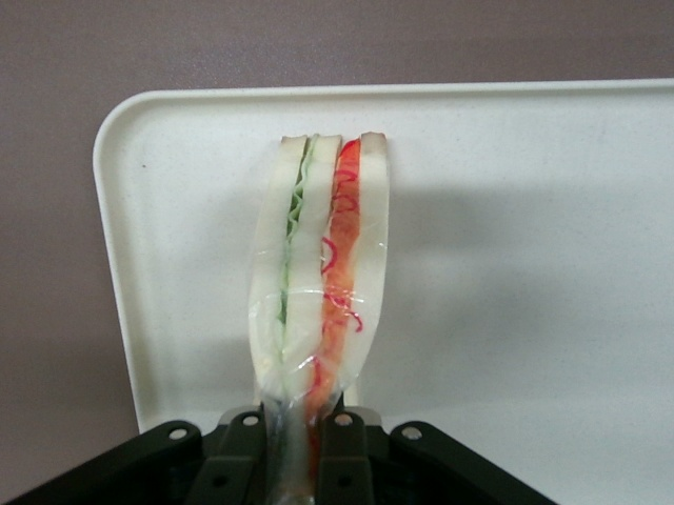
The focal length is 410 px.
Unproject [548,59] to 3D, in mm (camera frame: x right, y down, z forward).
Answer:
(93, -89, 182)

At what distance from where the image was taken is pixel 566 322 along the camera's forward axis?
214mm

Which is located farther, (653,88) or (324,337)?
(653,88)

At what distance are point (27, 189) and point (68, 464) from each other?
163mm

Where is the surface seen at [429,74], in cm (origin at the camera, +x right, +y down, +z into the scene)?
(4.0, -8.3, 18.4)

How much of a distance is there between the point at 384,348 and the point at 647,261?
0.140m

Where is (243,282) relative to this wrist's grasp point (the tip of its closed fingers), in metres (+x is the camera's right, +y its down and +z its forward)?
(-0.037, -0.040, 0.045)

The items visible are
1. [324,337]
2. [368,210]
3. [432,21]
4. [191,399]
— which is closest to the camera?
[324,337]

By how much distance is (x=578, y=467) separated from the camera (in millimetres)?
236

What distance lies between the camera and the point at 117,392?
229 millimetres

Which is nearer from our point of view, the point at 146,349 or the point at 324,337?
the point at 324,337

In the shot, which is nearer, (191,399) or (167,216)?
(167,216)

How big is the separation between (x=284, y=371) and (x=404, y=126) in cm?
12.3

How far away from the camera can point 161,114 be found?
0.612 ft

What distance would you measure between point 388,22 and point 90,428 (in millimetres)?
269

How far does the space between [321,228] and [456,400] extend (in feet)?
0.443

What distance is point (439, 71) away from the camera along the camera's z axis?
184 mm

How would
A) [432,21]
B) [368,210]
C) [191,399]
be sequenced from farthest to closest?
[191,399] > [432,21] > [368,210]

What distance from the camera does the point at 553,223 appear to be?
7.88 inches

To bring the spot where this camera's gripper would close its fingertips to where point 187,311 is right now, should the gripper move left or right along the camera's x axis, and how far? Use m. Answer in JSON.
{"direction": "left", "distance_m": 0.067}

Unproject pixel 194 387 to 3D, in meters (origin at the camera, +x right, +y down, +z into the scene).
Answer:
(-0.080, 0.072, 0.225)

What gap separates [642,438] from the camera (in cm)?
23.1

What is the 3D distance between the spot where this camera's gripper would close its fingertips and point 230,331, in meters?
0.071

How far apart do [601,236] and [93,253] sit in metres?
0.257

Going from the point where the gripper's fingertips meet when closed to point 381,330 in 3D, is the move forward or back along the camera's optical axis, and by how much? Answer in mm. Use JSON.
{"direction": "forward", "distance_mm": 51}

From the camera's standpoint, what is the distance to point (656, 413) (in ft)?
0.745

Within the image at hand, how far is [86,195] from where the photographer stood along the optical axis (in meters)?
0.201
